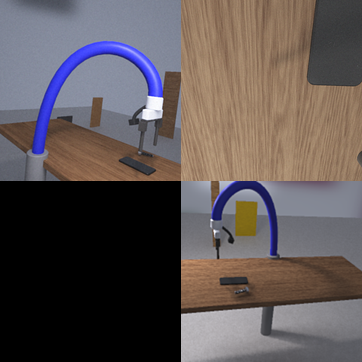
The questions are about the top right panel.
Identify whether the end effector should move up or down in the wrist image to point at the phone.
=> up
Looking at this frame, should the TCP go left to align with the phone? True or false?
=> False
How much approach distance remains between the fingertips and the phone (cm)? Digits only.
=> 11.5
